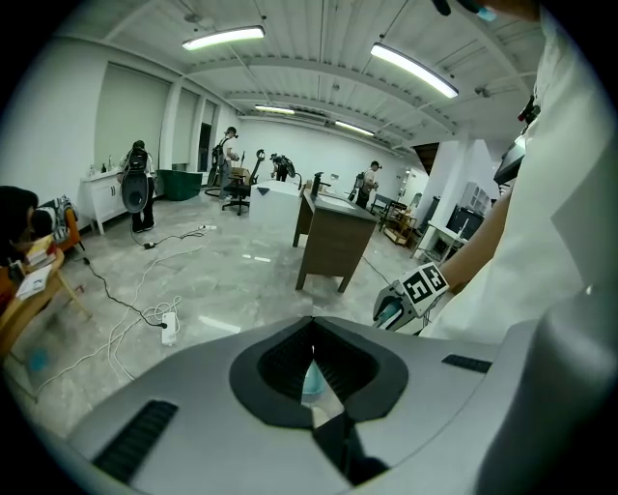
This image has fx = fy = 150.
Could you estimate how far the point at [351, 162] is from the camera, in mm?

4656

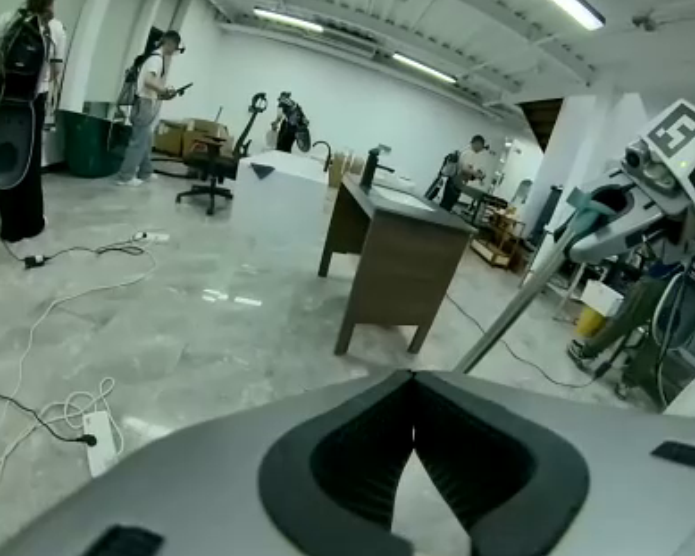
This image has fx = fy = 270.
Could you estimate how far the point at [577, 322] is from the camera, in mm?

2034

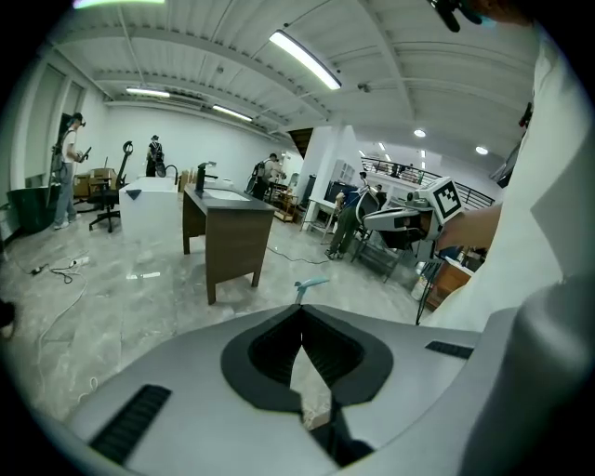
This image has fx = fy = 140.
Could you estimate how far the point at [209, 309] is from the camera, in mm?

854

